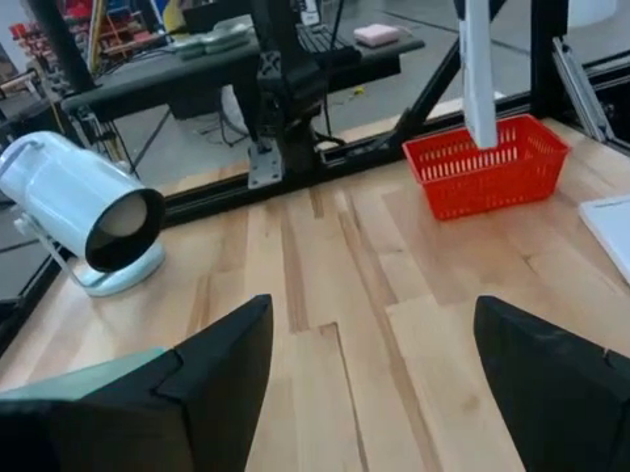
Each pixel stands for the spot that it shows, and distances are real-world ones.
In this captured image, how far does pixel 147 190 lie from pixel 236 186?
20.5 centimetres

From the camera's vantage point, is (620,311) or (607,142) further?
(607,142)

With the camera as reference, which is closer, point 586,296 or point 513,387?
point 513,387

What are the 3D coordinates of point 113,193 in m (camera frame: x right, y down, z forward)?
(-0.239, -0.051, 0.518)

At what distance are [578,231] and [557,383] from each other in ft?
1.42

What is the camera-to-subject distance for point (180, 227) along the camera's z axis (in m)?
0.71

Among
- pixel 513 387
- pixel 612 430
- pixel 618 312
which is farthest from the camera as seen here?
pixel 618 312

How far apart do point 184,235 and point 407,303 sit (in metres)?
0.41

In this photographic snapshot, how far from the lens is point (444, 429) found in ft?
0.96

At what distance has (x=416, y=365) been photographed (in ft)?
1.13

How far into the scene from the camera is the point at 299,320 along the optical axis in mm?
435

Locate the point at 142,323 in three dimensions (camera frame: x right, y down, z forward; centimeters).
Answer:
(-20.2, 10.3, 50.7)

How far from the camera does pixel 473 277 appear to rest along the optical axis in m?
0.42

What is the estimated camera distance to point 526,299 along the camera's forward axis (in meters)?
0.37

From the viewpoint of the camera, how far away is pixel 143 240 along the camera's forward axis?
0.58 metres

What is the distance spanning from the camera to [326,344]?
1.297 ft

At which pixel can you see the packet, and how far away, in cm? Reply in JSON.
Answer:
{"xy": [479, 72], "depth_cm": 32.9}

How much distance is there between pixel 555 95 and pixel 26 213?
0.78m

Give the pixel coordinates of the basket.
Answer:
(486, 167)
